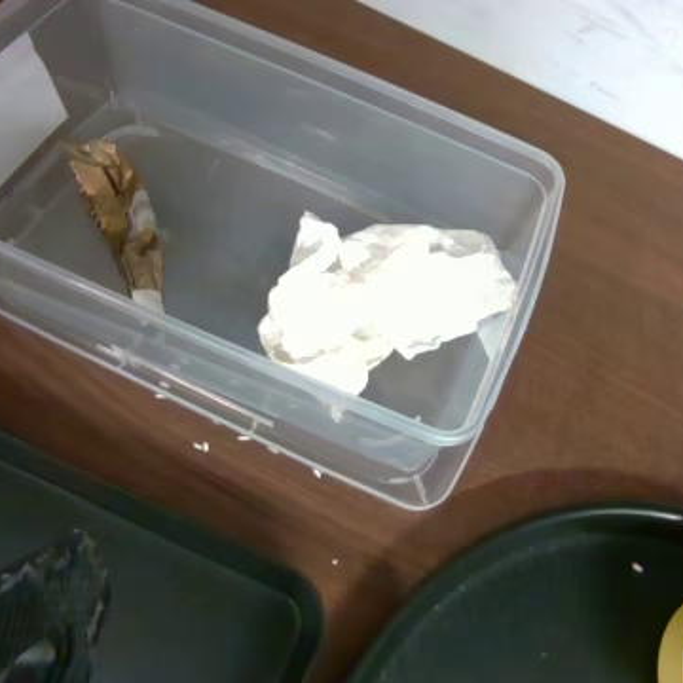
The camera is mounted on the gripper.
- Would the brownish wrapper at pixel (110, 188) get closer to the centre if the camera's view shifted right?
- no
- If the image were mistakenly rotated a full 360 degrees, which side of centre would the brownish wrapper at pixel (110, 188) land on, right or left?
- left
